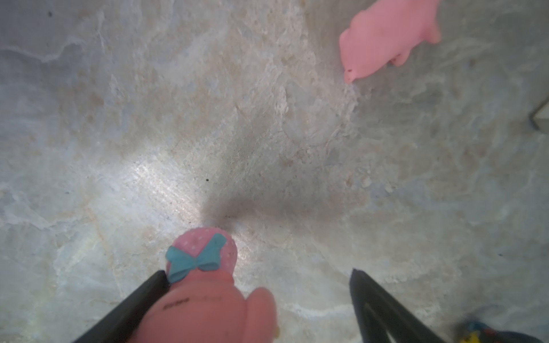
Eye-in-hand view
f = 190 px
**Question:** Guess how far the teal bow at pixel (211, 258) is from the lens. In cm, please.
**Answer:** 8.7 centimetres.

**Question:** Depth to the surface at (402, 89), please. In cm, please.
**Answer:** 11.8 centimetres.

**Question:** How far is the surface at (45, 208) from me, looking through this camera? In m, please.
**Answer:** 0.125 metres.

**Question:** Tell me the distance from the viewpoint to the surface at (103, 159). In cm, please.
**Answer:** 12.0 centimetres.

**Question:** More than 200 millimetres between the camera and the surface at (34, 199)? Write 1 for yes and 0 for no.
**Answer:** 0

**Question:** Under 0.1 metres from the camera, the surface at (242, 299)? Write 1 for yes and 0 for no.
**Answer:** 1

